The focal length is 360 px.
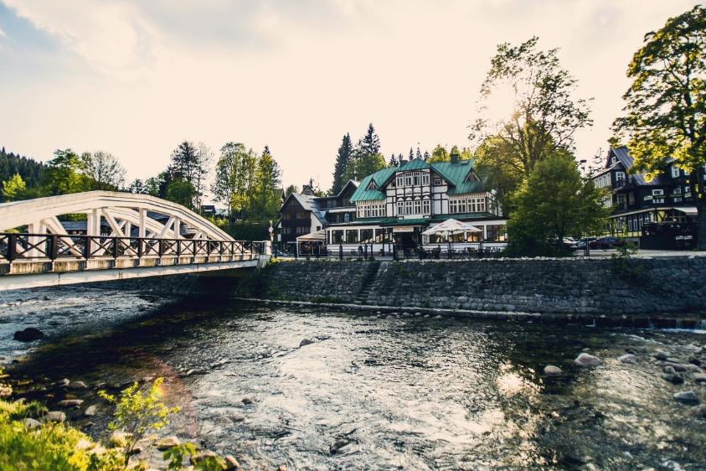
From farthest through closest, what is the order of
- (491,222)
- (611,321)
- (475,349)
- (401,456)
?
(491,222), (611,321), (475,349), (401,456)

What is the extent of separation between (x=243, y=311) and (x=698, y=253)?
27.3 meters

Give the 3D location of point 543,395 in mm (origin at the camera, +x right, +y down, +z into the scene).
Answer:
(4732, 3947, 9001)

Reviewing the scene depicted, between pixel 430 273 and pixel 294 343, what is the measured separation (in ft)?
35.7

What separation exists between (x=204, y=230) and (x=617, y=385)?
23.9 meters

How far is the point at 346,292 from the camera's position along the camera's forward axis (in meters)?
24.4

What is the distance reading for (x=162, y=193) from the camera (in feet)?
233

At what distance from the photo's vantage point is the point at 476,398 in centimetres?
905

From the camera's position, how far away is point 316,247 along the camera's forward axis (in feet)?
137

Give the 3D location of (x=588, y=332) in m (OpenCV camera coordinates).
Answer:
(9.68, 3.95, 14.74)

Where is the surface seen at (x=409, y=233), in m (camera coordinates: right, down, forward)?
(6.43, -0.29, 41.06)

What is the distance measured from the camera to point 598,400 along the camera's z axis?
28.3ft

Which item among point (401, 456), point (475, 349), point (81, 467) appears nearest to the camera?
point (81, 467)

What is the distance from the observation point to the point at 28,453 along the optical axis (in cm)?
494

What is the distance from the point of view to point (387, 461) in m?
6.74

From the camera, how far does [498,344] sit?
13444mm

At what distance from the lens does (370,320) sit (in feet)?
61.5

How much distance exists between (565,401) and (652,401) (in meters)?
2.01

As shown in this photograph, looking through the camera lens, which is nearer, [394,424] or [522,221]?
[394,424]

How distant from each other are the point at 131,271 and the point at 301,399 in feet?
35.6

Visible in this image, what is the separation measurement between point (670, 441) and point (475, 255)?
710 inches

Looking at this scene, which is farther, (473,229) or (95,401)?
(473,229)

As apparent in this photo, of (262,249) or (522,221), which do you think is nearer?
(522,221)
